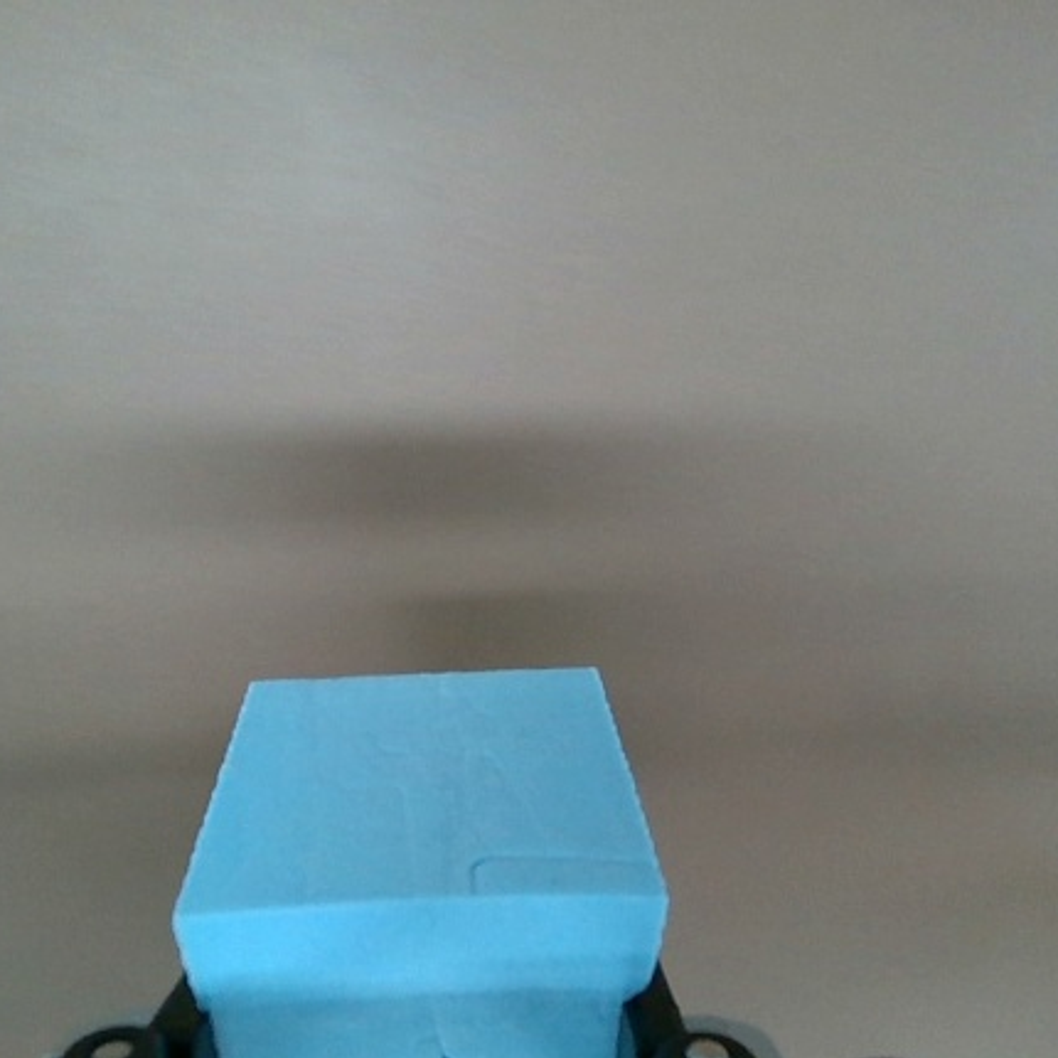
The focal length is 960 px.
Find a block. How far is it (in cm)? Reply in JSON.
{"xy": [421, 909], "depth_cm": 12.6}
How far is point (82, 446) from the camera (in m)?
0.29
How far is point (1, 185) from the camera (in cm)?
26.2
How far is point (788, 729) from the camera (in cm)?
34.7
